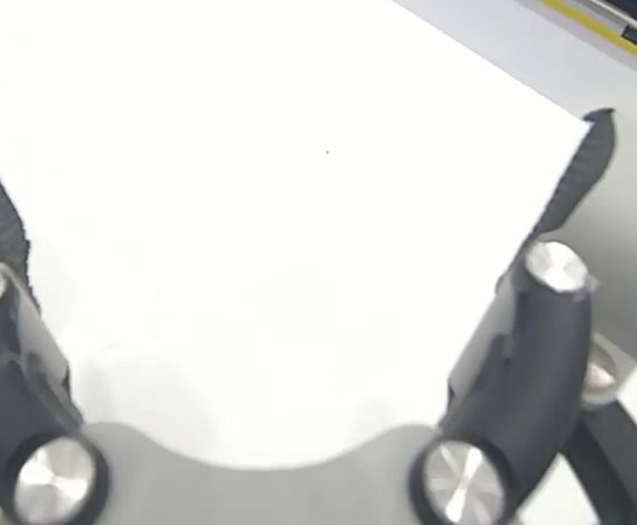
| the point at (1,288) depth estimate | 8.4 centimeters |
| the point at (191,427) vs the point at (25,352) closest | The point at (25,352) |
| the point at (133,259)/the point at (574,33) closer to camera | The point at (133,259) |
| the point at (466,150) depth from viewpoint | 37.2 centimeters |
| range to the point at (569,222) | 8.6 centimeters |
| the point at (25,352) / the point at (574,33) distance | 208.2 centimeters |
